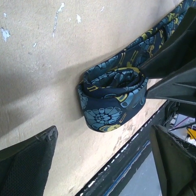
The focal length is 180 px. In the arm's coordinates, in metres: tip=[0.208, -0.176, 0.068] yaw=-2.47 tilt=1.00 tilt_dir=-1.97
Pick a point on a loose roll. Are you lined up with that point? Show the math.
Loose roll: at (114, 98)
Spot straight below the gripper: (59, 109)
Gap right in the picture ≈ 0.033 m
Gap up in the picture ≈ 0.013 m
Picture right, in the arm's axes = (cos(yaw), sin(yaw)) = (cos(-2.47), sin(-2.47)) = (-0.783, -0.622)
Picture up, in the arm's axes = (-sin(yaw), cos(yaw)) = (0.622, -0.783)
Move = gap right × picture right + gap up × picture up = 0.033 × (-0.783, -0.622) + 0.013 × (0.622, -0.783) = (-0.018, -0.031) m
New position = tip + move = (0.208, -0.176) + (-0.018, -0.031) = (0.190, -0.207) m
Distance to move = √((-0.018)² + (-0.031)²) = 0.036 m
Lined up (within 0.02 m)? 0.036 ≥ 0.02, so no
